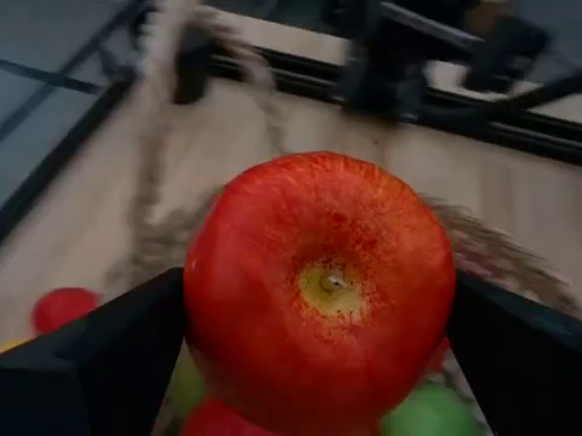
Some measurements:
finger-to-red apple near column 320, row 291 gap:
2 centimetres
